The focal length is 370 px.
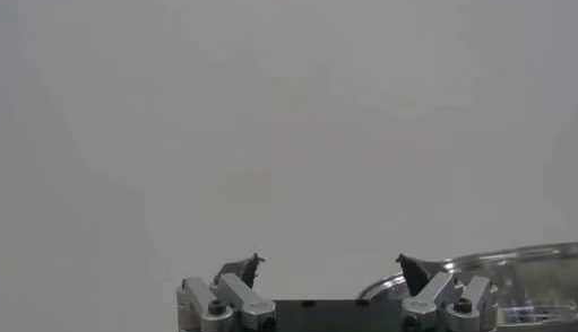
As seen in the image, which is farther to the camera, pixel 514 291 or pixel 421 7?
pixel 421 7

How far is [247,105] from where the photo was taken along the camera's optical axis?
0.69 metres

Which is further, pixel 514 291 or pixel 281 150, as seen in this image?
pixel 281 150

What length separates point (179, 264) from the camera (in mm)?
651

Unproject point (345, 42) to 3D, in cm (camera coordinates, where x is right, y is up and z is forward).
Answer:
(10.9, 23.5, 71.1)

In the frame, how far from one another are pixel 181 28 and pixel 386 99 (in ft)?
1.31

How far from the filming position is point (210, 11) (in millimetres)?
698

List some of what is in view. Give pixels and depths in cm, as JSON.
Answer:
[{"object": "steamer", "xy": [557, 273], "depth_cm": 40.4}]

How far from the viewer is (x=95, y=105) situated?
2.185 feet

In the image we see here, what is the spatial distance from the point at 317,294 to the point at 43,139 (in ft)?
1.78

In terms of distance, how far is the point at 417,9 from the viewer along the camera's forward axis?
72.6 cm

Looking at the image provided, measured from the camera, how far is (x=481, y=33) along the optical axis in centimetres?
72.7

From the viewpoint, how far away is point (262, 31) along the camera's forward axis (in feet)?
2.31

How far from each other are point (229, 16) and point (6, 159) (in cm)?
45.3

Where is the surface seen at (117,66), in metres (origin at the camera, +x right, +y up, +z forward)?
(-0.301, 0.175, 0.675)

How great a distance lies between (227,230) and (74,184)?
0.27 metres

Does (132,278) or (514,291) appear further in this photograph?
(132,278)

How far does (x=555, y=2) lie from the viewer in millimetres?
741
